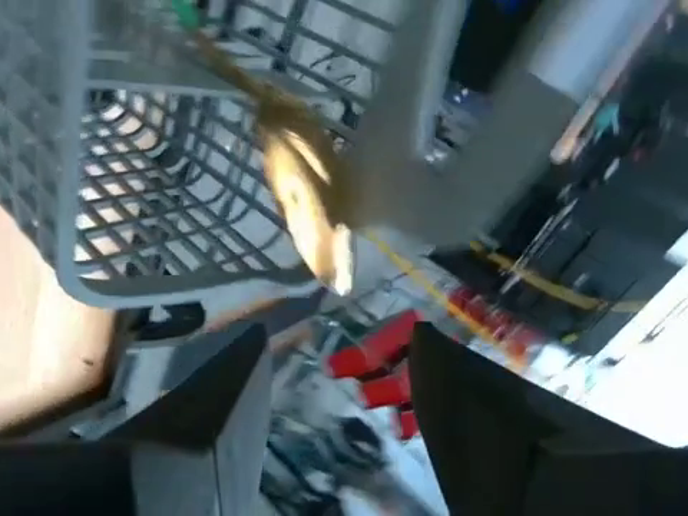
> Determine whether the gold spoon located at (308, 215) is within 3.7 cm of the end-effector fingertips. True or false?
False.
